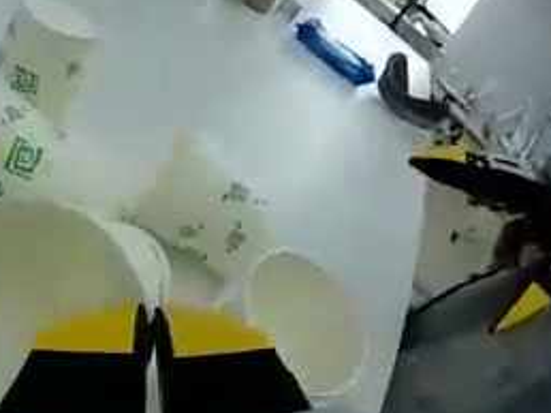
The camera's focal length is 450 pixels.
dist the surface at [39, 245] to the surface at [473, 95] (centimetres) = 545
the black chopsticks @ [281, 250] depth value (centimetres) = not in view
